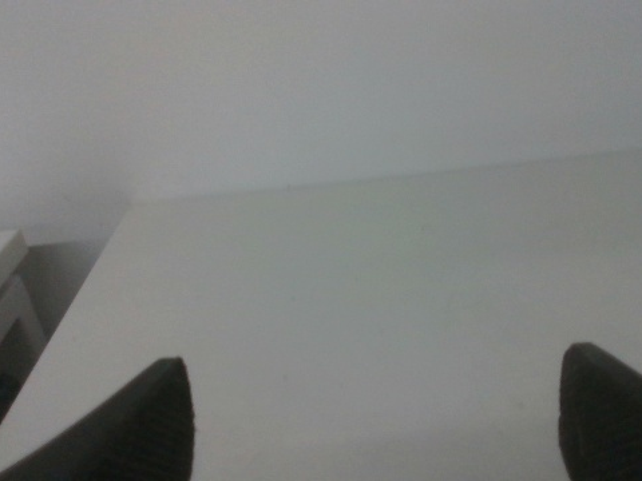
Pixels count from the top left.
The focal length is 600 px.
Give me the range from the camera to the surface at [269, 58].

60.4 cm or so.

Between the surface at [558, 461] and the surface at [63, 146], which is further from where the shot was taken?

My answer is the surface at [63, 146].

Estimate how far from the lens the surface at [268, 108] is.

62.7 cm.

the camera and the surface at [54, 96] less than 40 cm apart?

no

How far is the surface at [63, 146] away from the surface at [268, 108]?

Looks like 21.5 cm.

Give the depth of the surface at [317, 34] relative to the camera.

About 59.2 cm from the camera.

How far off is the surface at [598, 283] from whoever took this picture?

The camera is 43.4 cm from the surface at [598, 283].

